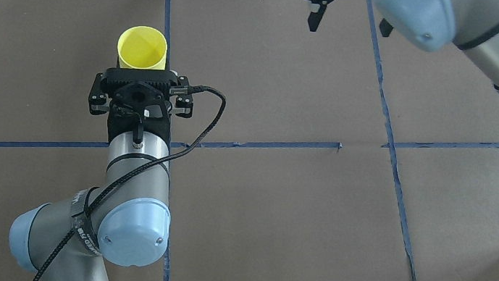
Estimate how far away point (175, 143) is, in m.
0.897
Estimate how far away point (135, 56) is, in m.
0.736
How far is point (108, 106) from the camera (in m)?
0.678
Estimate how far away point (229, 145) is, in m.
0.898
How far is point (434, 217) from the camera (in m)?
0.854
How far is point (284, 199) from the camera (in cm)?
86.2
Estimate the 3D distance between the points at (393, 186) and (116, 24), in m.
0.597
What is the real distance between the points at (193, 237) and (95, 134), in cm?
25.5
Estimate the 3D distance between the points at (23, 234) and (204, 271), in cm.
32.6
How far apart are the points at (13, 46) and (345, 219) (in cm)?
69.0
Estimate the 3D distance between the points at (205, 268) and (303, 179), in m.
0.233
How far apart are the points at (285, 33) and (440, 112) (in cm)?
32.2
